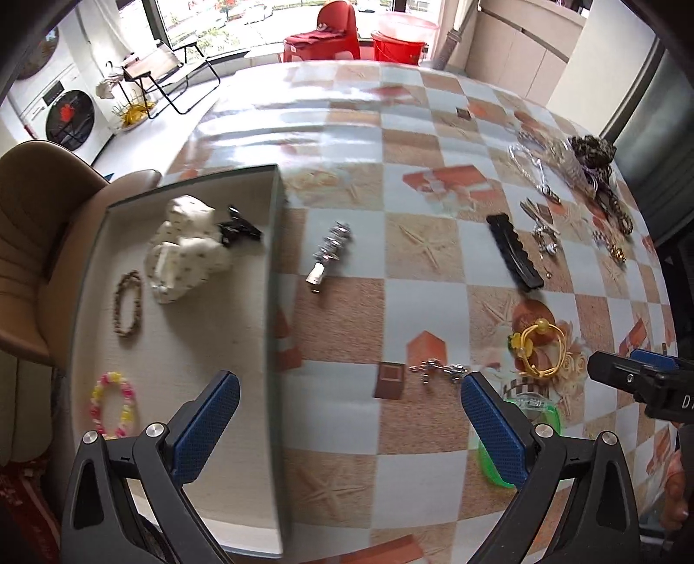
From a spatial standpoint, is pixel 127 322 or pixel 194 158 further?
pixel 194 158

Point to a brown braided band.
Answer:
(127, 303)

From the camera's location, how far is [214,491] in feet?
0.462

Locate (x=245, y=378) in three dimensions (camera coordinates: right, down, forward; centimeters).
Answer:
(-7.3, 5.8, 17.1)

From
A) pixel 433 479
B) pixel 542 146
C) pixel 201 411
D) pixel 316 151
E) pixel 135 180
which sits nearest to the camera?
pixel 201 411

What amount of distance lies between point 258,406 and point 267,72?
49.0 centimetres

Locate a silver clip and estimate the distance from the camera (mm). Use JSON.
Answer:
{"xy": [329, 251], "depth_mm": 202}

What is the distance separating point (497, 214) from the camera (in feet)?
0.744

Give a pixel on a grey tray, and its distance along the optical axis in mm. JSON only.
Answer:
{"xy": [273, 269], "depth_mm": 182}

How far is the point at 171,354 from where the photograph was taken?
17.3cm

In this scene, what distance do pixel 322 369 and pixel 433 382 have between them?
78mm

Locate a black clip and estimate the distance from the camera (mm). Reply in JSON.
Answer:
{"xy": [238, 228], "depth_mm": 196}

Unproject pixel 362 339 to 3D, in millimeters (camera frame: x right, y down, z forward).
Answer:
(9, 30, 186)

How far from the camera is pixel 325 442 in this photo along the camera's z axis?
161 mm

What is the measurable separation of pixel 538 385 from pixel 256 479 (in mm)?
229

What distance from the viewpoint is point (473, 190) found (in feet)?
0.774

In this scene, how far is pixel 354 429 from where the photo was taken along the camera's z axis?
0.541 feet

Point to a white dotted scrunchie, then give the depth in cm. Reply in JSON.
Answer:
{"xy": [187, 254], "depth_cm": 14.3}

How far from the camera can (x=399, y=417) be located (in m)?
0.168

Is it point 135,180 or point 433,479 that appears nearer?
point 433,479

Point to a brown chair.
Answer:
(26,242)

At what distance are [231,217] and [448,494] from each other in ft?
0.913

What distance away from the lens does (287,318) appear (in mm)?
191
